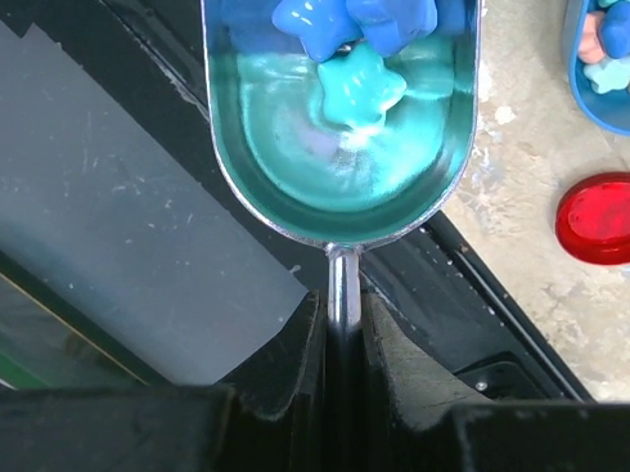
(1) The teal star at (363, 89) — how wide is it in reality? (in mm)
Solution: 18 millimeters.
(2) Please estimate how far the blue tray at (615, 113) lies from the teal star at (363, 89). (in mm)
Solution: 185 millimeters.
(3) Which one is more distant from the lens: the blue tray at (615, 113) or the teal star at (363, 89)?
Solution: The blue tray.
